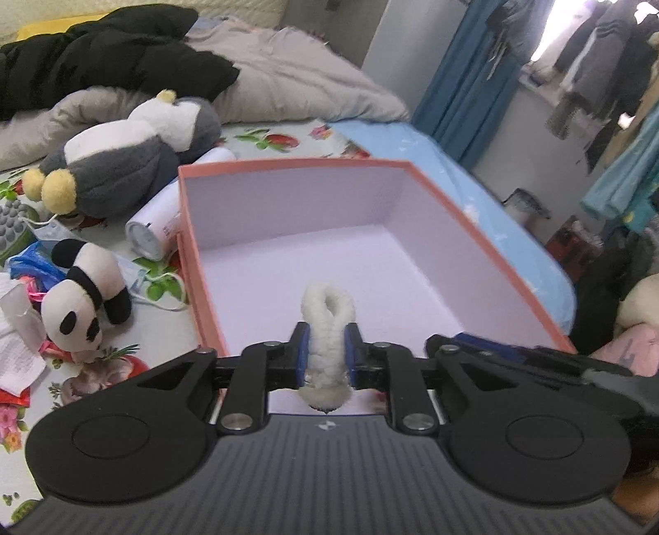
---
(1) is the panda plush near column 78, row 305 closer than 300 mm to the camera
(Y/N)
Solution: Y
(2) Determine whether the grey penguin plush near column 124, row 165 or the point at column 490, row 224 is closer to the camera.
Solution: the grey penguin plush near column 124, row 165
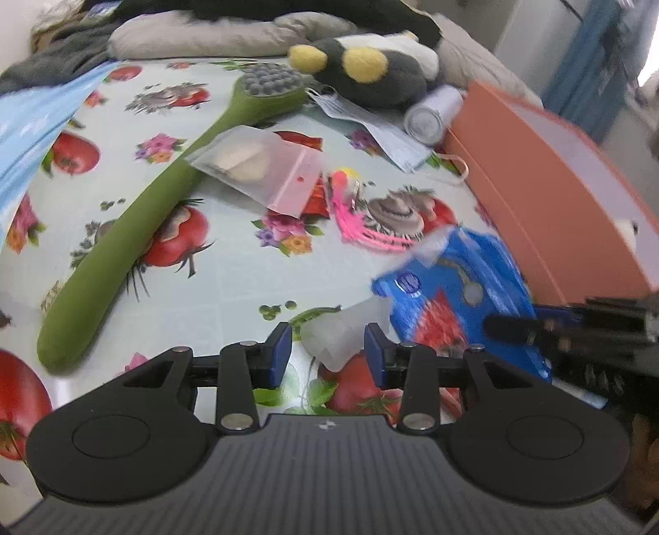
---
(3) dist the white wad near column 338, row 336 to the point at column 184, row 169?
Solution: approx. 192 mm
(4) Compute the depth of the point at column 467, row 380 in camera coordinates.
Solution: approx. 81 mm
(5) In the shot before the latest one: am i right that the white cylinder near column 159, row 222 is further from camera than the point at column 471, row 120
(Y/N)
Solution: N
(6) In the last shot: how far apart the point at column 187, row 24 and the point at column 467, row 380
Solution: approx. 733 mm
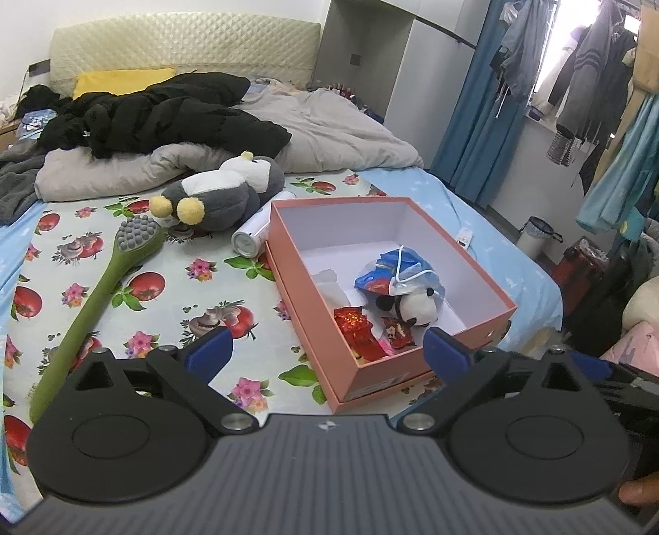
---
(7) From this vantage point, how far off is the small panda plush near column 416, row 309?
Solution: approx. 441 mm
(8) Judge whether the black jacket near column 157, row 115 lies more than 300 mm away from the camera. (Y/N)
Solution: Y
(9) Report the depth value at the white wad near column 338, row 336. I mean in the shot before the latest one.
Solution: approx. 177 mm
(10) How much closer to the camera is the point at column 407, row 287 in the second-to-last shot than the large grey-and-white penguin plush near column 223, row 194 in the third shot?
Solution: 326 mm
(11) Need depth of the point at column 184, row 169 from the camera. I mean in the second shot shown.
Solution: approx. 242 mm
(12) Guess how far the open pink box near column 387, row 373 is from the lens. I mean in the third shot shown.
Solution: approx. 341 mm
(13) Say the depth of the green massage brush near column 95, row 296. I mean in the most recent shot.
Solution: approx. 389 mm
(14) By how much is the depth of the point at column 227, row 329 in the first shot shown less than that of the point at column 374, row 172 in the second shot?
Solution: 45 mm
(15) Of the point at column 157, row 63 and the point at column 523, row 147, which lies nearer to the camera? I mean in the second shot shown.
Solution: the point at column 523, row 147
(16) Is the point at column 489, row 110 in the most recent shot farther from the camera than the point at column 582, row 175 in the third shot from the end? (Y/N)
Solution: Y
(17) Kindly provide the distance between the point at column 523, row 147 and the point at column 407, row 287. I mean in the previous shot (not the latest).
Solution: approx. 218 mm
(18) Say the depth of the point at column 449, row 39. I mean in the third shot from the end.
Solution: approx. 1724 mm
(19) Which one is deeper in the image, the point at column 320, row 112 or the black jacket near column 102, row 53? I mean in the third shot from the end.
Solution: the point at column 320, row 112
